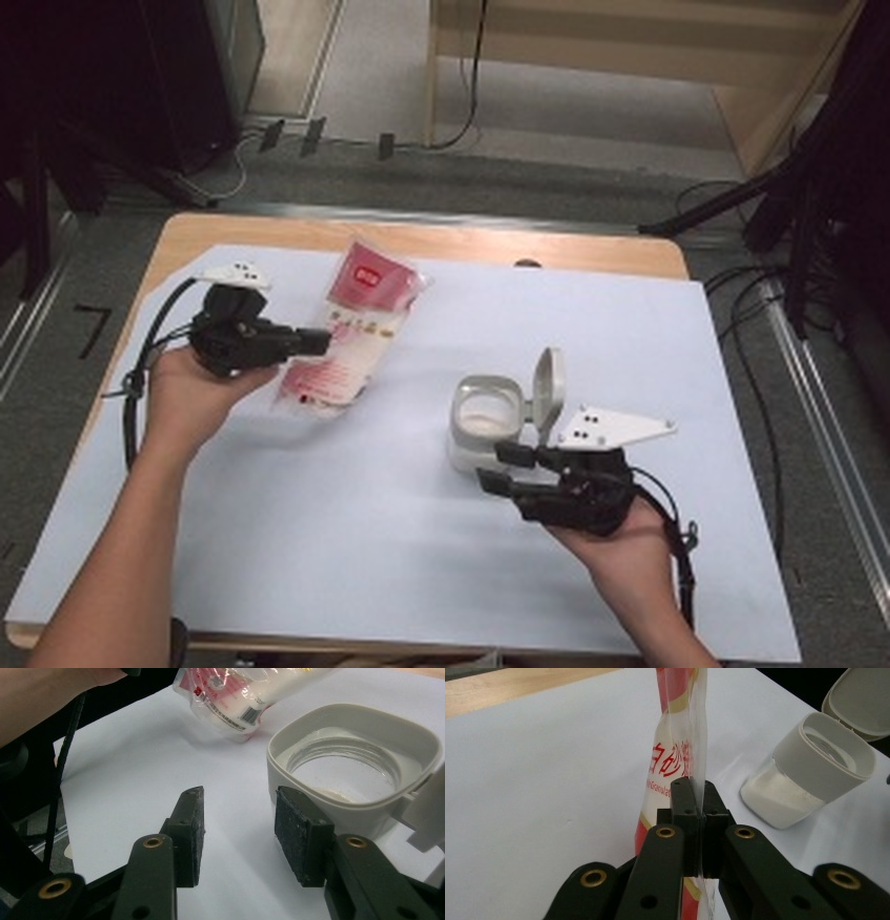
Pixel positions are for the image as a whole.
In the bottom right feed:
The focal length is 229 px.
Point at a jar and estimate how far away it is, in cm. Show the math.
Pixel: (807, 773)
Edge pixels: (778, 745), (832, 800)
Apparent size = √((832 - 778)² + (800 - 745)²) = 77 px
Physical size ≈ 7.0 cm
Depth = focal length × physical size / apparent size = 229 × 7.0 / 77 = 20.8 cm
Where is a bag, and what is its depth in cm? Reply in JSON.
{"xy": [676, 747], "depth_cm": 14.2}
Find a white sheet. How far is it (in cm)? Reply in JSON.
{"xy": [550, 782], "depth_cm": 21.5}
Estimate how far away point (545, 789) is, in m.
0.210
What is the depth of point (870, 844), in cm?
29.7
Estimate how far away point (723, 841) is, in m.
0.076
